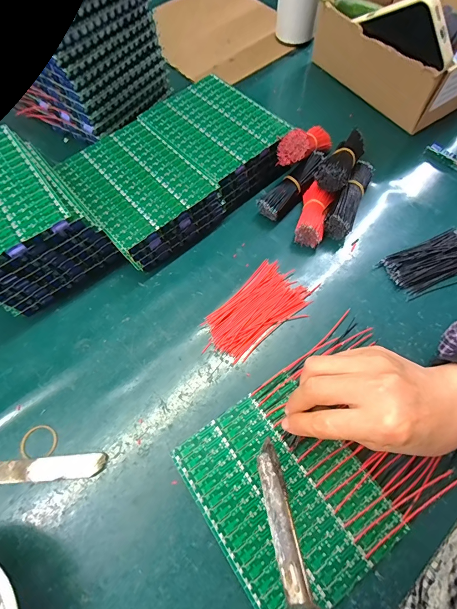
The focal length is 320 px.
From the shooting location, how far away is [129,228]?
1.060 feet

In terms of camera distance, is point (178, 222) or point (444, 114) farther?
point (444, 114)

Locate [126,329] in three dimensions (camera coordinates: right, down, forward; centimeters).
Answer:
(-10.6, 2.6, 33.1)

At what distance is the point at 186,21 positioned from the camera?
53.1cm

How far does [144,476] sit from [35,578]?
0.10 m

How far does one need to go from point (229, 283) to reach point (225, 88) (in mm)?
261

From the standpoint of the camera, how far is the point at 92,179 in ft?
1.15

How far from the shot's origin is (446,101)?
1.352ft

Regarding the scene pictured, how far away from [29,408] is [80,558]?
133 millimetres

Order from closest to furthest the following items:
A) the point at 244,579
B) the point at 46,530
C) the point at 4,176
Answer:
the point at 244,579, the point at 46,530, the point at 4,176

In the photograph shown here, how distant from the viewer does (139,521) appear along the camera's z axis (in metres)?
0.26

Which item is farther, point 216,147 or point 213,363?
point 216,147

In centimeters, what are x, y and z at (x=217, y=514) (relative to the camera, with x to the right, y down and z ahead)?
(-0.8, 16.4, 24.8)

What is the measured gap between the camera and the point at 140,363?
12.42 inches

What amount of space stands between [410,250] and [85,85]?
0.42 metres

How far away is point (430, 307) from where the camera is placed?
0.33 meters

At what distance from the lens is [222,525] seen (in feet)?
0.80

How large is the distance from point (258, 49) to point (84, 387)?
1.866ft

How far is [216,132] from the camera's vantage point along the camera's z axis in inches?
14.90

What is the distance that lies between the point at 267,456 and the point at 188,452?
7.7 centimetres

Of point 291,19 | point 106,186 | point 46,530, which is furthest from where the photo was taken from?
point 291,19

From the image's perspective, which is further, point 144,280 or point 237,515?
point 144,280

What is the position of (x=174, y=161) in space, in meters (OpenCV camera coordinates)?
(-0.060, -0.161, 0.359)
